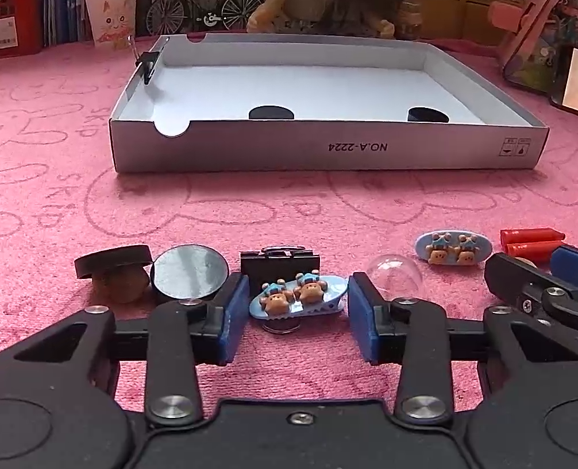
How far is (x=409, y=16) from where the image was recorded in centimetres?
50.7

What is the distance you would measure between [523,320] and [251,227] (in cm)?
14.9

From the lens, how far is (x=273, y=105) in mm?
344

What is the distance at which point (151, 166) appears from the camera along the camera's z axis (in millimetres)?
245

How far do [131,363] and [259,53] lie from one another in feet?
1.20

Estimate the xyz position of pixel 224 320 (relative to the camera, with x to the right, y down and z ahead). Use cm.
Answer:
(-1.6, 2.2, 10.7)

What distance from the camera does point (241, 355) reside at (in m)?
0.16

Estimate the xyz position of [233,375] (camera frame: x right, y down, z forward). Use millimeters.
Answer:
(-20, 52, 151)

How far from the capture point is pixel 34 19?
0.46 metres

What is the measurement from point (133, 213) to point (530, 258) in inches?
8.38

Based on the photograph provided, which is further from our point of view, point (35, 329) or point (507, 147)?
point (507, 147)

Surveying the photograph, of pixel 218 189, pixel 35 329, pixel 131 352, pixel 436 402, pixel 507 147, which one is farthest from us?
pixel 507 147

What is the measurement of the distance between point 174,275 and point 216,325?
7.5 cm

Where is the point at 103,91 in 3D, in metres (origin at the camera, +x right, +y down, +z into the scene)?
(-0.176, -0.129, 0.360)

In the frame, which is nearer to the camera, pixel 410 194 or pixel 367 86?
pixel 410 194

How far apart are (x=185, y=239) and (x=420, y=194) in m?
0.14

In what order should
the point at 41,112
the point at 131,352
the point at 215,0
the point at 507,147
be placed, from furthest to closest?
the point at 215,0 > the point at 41,112 > the point at 507,147 > the point at 131,352

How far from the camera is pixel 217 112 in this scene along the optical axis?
1.053 ft

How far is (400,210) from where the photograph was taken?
9.36 inches

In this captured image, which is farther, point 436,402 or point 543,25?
point 543,25

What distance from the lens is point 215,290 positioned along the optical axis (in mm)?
167

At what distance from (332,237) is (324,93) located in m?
0.20

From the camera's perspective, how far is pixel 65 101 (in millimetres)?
337
